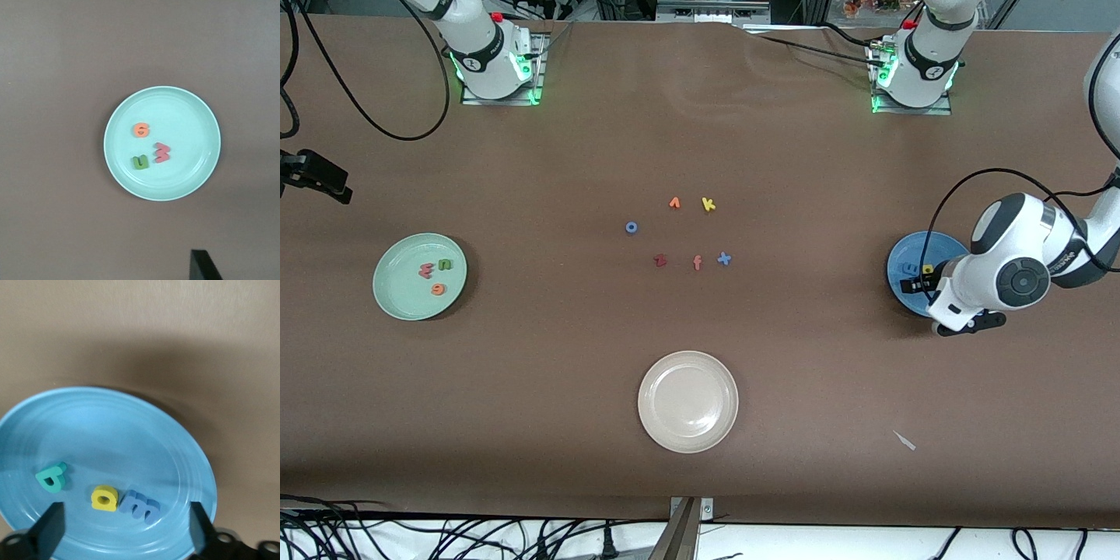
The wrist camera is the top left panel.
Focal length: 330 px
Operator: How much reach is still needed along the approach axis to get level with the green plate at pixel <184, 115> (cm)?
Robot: 40.8
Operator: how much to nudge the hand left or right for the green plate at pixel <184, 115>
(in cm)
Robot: 12.8 right
